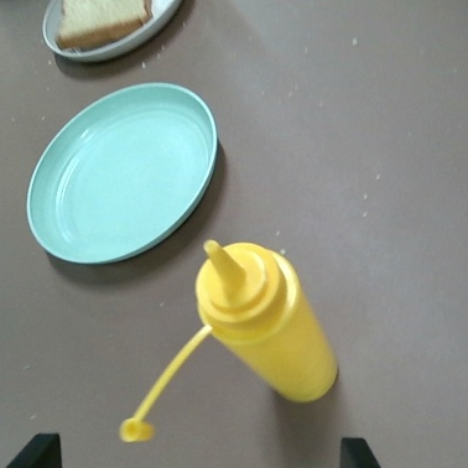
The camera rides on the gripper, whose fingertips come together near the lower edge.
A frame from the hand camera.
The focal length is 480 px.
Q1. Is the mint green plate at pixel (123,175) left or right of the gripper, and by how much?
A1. Left by 0.097 metres

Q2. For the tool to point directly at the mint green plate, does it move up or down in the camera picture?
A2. Up

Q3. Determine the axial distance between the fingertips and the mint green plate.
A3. 0.317 metres

